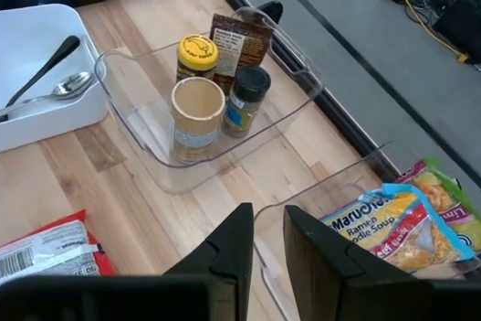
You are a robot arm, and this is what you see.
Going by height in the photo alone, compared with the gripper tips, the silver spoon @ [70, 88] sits higher.
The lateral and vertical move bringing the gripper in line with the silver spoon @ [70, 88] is 23.3 centimeters to the left and 1.6 centimeters up.
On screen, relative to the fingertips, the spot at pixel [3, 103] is higher.
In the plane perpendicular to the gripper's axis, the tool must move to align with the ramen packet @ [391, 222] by 15.9 centimeters to the right and 12.2 centimeters down.
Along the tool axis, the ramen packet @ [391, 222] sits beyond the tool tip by 19.5 centimeters.
